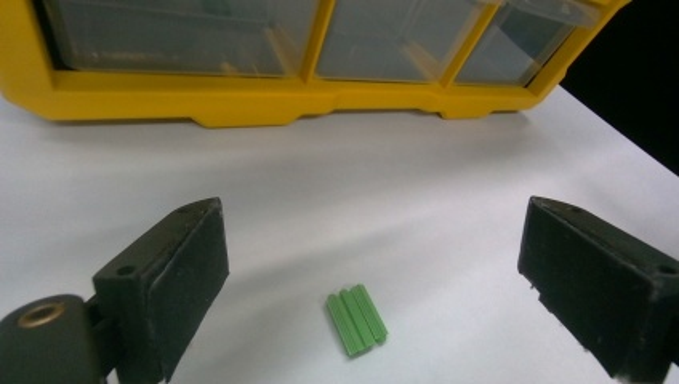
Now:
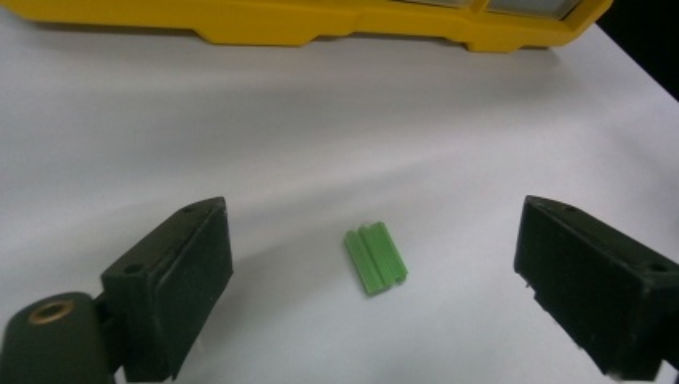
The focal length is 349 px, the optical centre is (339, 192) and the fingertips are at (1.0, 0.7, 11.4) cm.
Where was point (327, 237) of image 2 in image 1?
[309, 301]
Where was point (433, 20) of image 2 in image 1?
[405, 95]
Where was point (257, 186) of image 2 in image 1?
[243, 256]
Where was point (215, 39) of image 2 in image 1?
[209, 124]
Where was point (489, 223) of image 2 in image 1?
[469, 279]
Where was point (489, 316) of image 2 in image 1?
[473, 373]
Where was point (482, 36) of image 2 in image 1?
[453, 105]
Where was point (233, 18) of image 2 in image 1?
[224, 106]
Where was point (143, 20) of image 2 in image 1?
[146, 113]
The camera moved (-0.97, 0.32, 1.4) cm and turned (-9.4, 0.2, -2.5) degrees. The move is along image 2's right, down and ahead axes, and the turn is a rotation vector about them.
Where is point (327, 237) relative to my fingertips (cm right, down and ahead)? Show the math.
Match in image 1: (309, 301)
Lens distortion: small
Without the rotation = (309, 301) rotated by (9.4, -0.2, 2.5) degrees = (306, 239)
Disparity in x = 306 - 327 = -21 px
Pixels from centre = 306 - 339 = -33 px
Depth = (focal length * move right - pixels from centre * move ahead) / disparity = (349 * (-0.97) - (-33) * 1.4) / (-21) = (-338.53 - (-46.2)) / (-21) = -292.33 / (-21) = 13.9 cm
Right of the camera = (x - centre x) * depth / focal length = (327 - 339) * 13.9 / 349 = -0.5 cm
Down from the camera = (y - centre y) * depth / focal length = (237 - 192) * 13.9 / 349 = 1.8 cm
Offset = (right, down, depth) - fingertips = (-0.5, 1.8, 13.9) - (1.0, 0.7, 11.4) = (-1.5, 1.1, 2.5) cm
Between the fingers? no
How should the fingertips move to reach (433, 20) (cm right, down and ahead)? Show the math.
Match in image 1: (405, 95)
Lens distortion: small
Without the rotation = (405, 95) rotated by (9.4, -0.2, 2.5) degrees = (413, 33)
Disparity in x = 413 - 433 = -20 px
Pixels from centre = 413 - 339 = 74 px
Depth = (focal length * move right - pixels from centre * move ahead) / disparity = (349 * (-0.97) - 74 * 1.4) / (-20) = (-338.53 - 103.6) / (-20) = -442.13 / (-20) = 22.1 cm
Right of the camera = (x - centre x) * depth / focal length = (433 - 339) * 22.1 / 349 = 6.0 cm
Down from the camera = (y - centre y) * depth / focal length = (20 - 192) * 22.1 / 349 = -10.9 cm
Offset = (right, down, depth) - fingertips = (6.0, -10.9, 22.1) - (1.0, 0.7, 11.4) = (5.0, -11.6, 10.7) cm
Between the fingers? no
